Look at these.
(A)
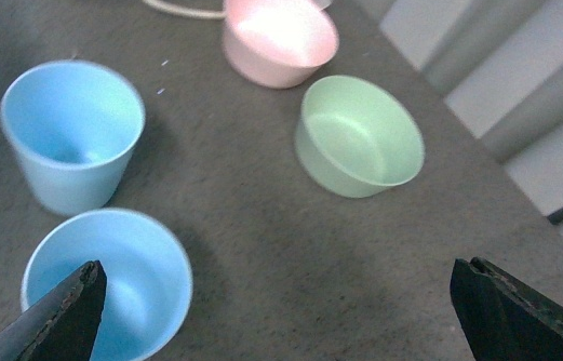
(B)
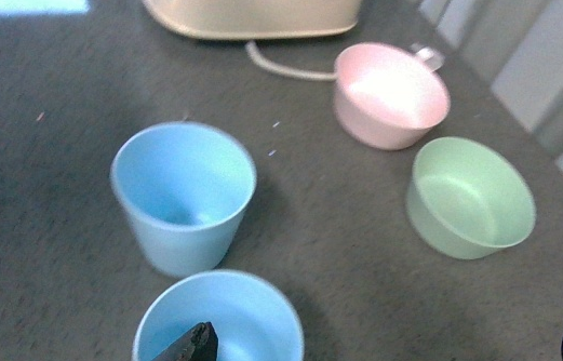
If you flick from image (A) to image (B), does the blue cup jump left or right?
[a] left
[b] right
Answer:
b
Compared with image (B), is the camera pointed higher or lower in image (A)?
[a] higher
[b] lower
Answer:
b
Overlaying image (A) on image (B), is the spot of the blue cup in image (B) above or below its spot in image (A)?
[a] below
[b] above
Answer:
a
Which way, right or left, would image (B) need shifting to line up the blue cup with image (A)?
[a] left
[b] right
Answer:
a
